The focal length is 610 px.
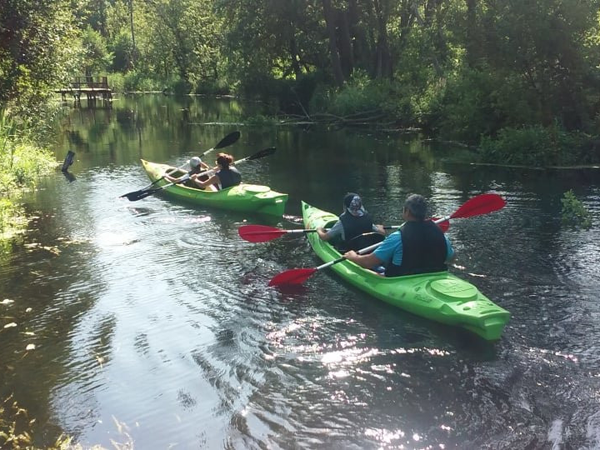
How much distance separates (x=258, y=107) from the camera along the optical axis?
34232 mm

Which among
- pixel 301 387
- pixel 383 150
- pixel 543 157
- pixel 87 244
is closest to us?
pixel 301 387

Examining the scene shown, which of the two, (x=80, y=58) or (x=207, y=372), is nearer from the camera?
(x=207, y=372)

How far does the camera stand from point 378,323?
6474 millimetres

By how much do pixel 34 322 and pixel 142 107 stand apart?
34.8 m

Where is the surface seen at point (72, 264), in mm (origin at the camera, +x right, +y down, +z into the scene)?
(-3167, 551, 8670)

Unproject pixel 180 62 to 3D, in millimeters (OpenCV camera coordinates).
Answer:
(-10389, -14183, 53889)

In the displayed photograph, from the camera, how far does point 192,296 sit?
7432 mm

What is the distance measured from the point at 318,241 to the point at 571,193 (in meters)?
4.95

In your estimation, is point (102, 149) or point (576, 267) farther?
point (102, 149)

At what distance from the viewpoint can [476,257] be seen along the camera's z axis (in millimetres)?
8284

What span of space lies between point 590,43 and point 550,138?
2795mm

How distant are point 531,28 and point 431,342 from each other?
1277 centimetres

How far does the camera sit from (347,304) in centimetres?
705

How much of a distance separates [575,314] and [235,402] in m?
3.67

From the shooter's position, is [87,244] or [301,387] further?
[87,244]

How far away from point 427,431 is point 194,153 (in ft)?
53.3

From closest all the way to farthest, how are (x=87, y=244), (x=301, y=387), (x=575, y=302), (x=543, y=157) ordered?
1. (x=301, y=387)
2. (x=575, y=302)
3. (x=87, y=244)
4. (x=543, y=157)

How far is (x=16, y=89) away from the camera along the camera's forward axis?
17253 millimetres

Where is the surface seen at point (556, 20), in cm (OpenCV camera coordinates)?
(666, -532, 1573)

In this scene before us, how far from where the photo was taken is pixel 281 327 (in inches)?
253

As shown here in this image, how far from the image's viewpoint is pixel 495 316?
5.62 meters

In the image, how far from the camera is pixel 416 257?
22.0 ft
